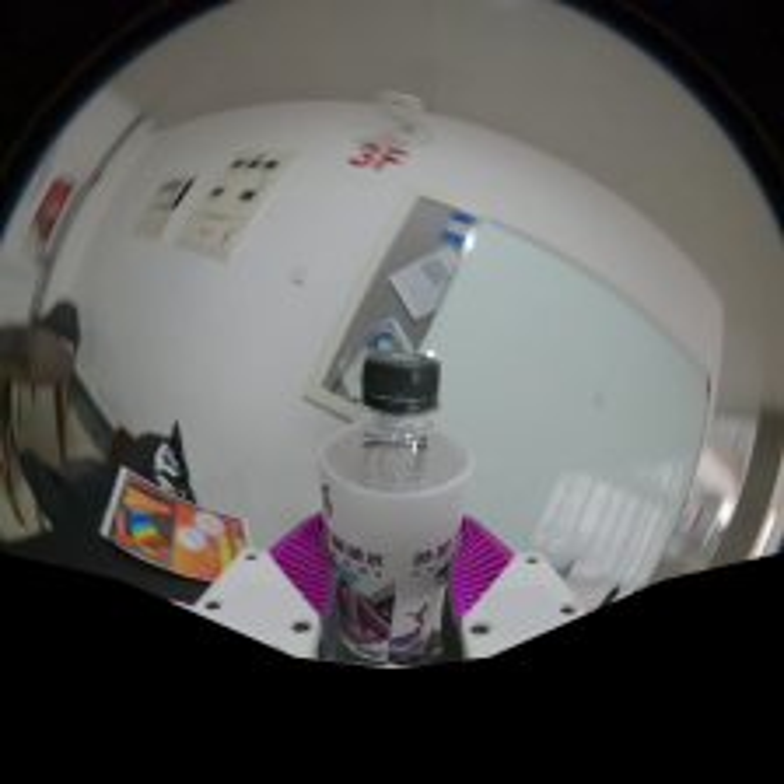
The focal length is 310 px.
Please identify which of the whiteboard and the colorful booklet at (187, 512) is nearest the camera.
colorful booklet
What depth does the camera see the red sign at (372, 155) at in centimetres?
122.6
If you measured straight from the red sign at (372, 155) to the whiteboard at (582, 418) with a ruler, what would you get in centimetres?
151.7
